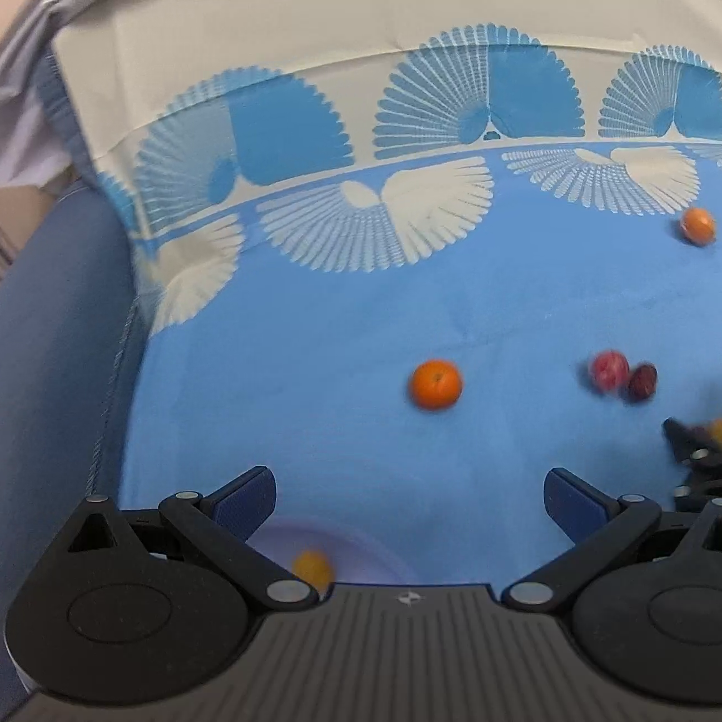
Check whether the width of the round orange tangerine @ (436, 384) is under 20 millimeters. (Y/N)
N
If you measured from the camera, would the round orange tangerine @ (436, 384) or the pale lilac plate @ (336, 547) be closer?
The pale lilac plate
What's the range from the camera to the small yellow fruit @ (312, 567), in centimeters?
23.5 centimeters
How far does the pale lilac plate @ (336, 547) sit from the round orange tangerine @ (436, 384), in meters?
0.135 meters
